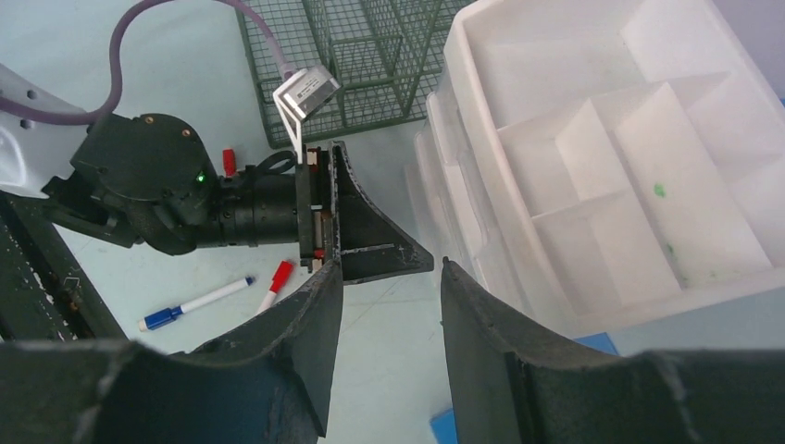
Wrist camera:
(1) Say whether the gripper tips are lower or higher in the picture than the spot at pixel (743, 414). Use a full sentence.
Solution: The gripper tips are higher in the picture.
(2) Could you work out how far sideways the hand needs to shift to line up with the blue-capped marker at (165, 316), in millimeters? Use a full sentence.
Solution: In the left-right direction, the blue-capped marker at (165, 316) is displaced from the claw by 224 mm to the left.
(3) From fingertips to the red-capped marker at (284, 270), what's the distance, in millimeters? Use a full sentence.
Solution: The distance separating the red-capped marker at (284, 270) from the fingertips is 296 mm.
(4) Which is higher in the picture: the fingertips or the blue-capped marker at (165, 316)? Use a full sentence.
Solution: In the picture, the fingertips appear higher than the blue-capped marker at (165, 316).
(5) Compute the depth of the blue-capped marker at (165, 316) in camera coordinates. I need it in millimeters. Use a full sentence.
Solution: The picture puts the blue-capped marker at (165, 316) at a depth of 387 mm.
